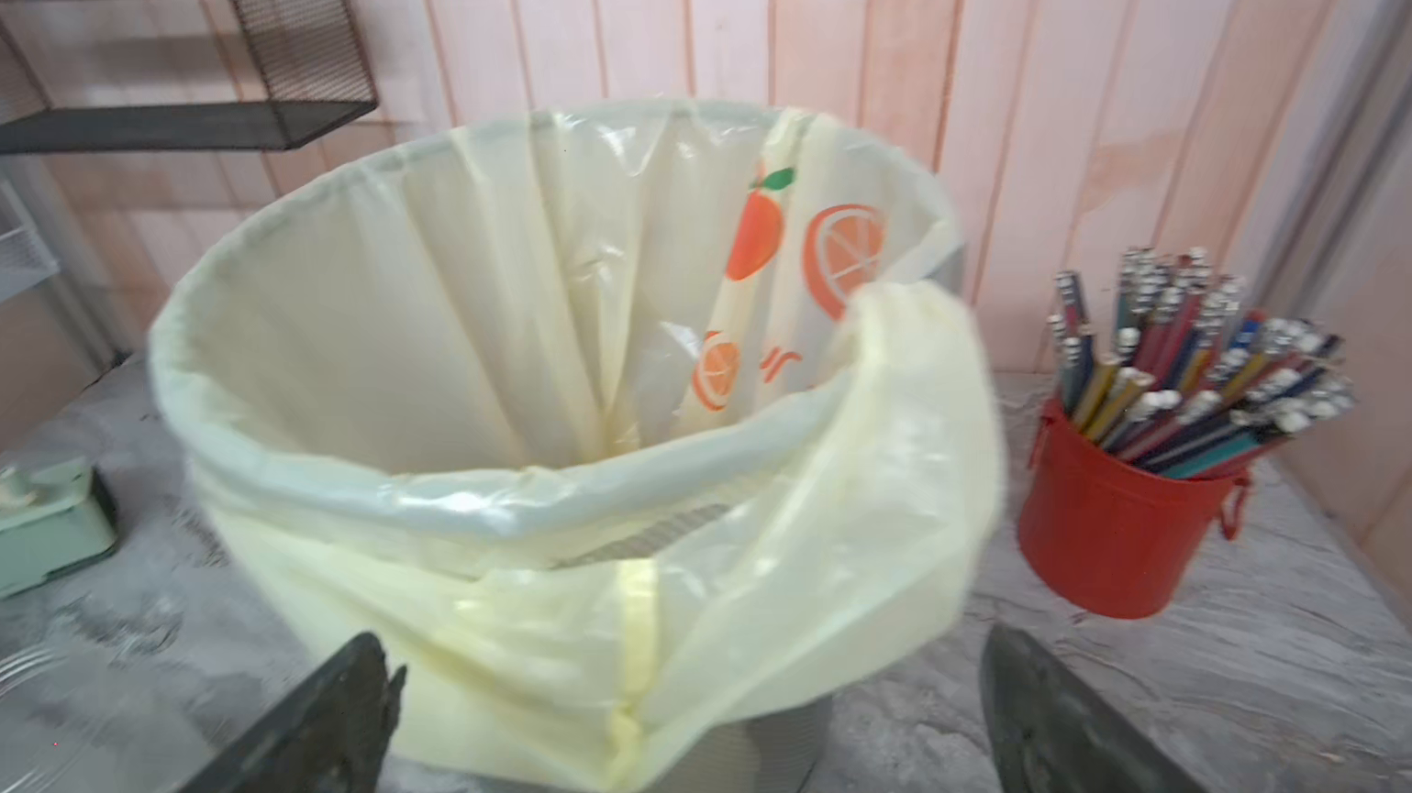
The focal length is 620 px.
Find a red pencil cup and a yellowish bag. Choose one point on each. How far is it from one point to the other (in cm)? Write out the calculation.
Red pencil cup: pixel (1111, 525), depth ≈ 35.8 cm
Yellowish bag: pixel (432, 368), depth ≈ 28.8 cm
Offset in the image plane ≈ 37.7 cm
Depth offset = 35.8 - 28.8 = 7.0 cm
Total distance = √(offset in the image plane² + depth offset²) = √(37.7² + 7.0²) = 38.3 cm
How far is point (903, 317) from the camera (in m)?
0.15
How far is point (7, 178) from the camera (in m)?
0.58
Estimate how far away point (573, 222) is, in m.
0.34
